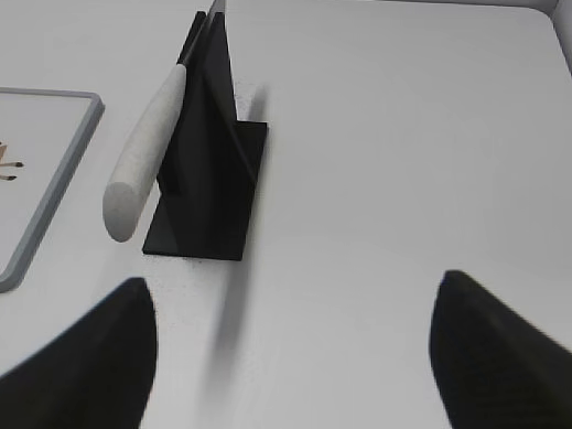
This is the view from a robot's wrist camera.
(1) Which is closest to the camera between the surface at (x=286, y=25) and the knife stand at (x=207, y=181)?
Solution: The knife stand at (x=207, y=181).
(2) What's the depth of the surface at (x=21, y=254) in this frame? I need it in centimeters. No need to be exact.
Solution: 42 centimeters.
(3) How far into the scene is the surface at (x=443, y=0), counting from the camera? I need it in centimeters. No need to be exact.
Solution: 65 centimeters.
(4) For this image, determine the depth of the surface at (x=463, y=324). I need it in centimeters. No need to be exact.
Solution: 10 centimeters.
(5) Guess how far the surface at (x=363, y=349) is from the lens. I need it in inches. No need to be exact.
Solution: 15 inches.
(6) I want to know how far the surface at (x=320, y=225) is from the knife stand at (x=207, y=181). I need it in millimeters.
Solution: 98 millimeters.
